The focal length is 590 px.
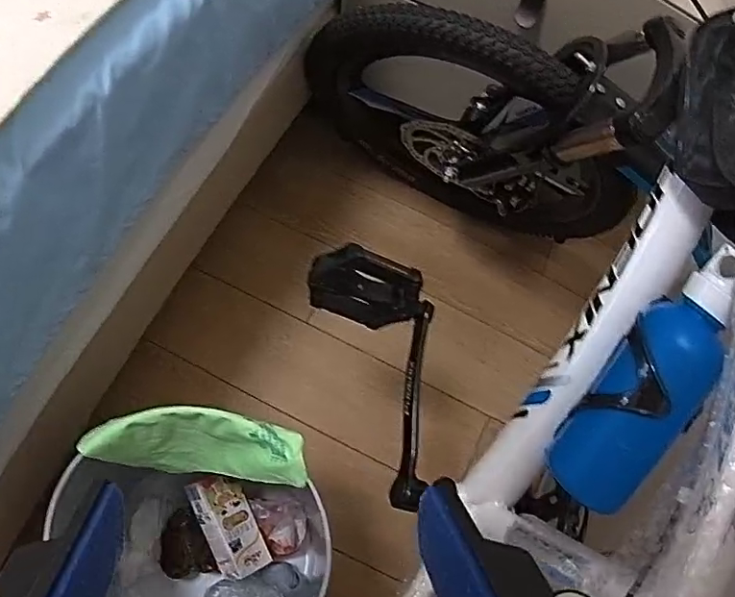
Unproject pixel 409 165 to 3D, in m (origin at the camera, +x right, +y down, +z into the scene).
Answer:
(0.063, -0.187, 0.825)

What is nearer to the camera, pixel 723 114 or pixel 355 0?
pixel 723 114

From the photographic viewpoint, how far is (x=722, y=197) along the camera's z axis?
12.73 inches

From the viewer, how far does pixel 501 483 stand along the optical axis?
44.2cm

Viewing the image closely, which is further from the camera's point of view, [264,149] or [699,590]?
[264,149]

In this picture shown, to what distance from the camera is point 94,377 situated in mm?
530

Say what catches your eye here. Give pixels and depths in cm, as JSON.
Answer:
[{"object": "carton", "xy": [229, 529], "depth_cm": 58.6}]

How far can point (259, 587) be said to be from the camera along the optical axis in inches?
23.49

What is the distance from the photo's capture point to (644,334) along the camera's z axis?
347 millimetres

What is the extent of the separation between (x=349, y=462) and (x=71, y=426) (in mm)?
347

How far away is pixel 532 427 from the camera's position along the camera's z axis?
42.8 cm

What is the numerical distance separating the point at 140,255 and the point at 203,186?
0.11 meters

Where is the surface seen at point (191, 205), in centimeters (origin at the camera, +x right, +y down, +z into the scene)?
(-17.5, -9.6, 57.6)

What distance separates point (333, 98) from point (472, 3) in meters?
0.23

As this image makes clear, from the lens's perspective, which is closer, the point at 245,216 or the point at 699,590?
the point at 699,590

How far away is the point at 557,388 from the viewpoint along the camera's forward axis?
41.8 centimetres

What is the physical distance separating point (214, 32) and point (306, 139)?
48.6 cm

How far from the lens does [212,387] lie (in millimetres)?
734
